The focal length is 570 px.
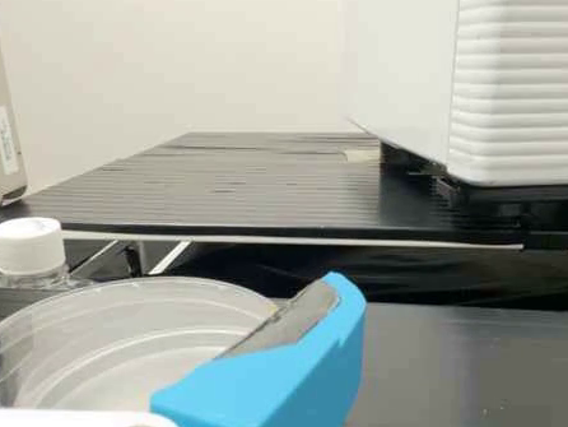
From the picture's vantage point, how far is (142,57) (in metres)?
1.010

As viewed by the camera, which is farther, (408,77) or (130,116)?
(130,116)

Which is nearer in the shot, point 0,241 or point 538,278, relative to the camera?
point 0,241

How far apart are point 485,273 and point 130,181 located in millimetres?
441

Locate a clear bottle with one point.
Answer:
(31, 253)

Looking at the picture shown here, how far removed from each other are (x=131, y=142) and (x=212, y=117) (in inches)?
6.13

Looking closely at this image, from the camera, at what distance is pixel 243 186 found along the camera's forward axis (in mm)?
534

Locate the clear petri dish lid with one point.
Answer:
[120,300]

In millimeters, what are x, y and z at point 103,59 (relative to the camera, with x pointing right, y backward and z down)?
(-308, -1021, -264)

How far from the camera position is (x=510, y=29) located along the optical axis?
0.947ft

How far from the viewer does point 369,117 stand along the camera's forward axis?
557 millimetres

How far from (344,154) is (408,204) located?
10.11 inches

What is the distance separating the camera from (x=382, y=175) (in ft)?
1.860

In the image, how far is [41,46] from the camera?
1032 mm

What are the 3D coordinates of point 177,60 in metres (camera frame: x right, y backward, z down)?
(-0.180, -1.002, -0.259)

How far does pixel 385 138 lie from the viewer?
0.501 metres

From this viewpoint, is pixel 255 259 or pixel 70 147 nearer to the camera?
pixel 255 259

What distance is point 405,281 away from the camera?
27.52 inches

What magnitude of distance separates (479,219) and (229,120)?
68.2 cm
